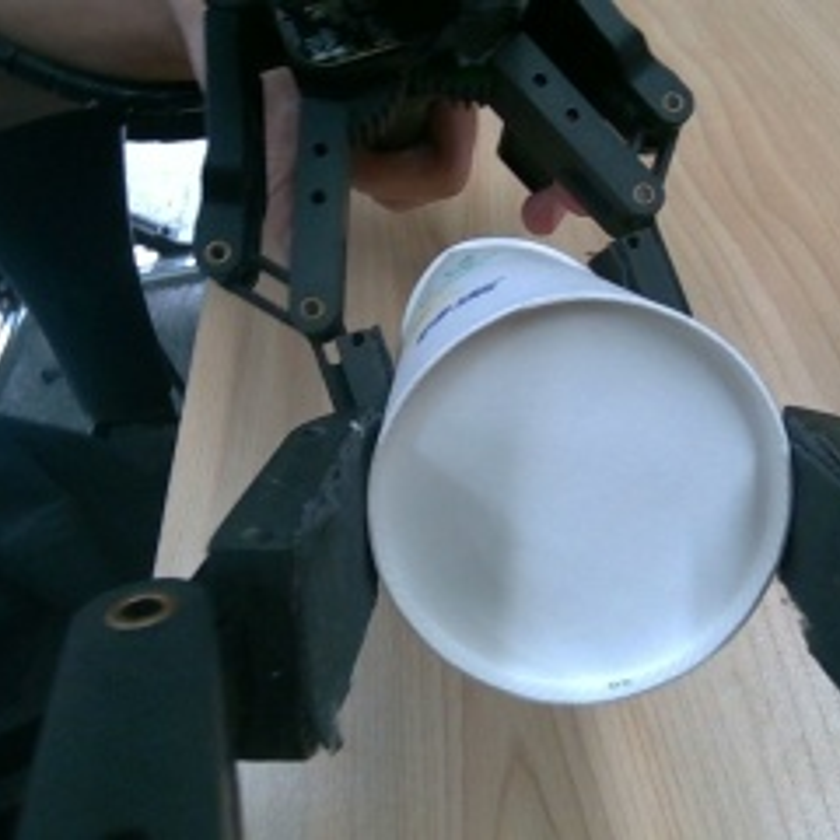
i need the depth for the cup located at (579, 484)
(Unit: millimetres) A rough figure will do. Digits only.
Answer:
90
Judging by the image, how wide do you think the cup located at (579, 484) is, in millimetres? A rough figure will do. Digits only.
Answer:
50
